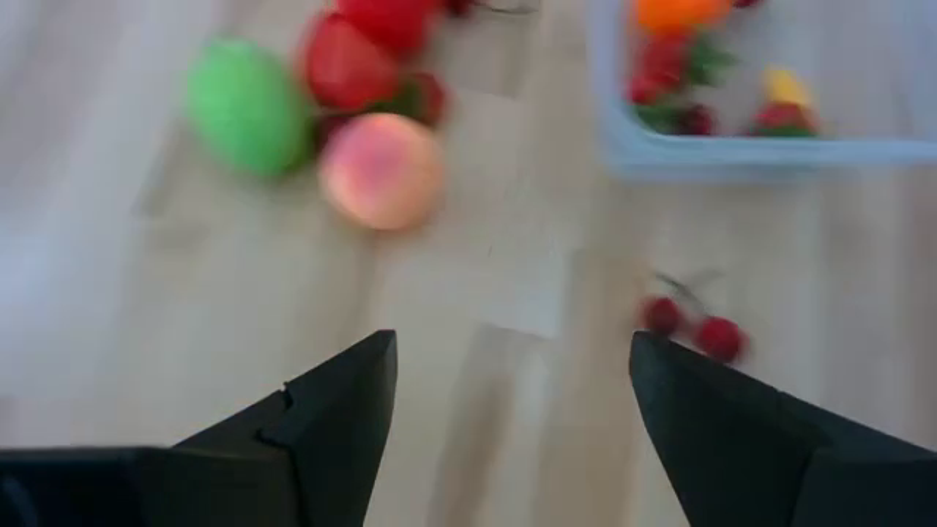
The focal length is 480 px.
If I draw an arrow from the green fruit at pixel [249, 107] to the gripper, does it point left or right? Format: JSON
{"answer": "right"}
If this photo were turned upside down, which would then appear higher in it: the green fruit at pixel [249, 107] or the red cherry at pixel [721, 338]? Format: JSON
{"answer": "the red cherry"}
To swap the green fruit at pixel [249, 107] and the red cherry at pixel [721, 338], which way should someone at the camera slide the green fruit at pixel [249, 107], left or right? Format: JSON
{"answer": "right"}
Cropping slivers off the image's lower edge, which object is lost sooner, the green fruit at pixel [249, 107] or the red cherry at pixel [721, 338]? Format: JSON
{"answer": "the red cherry"}
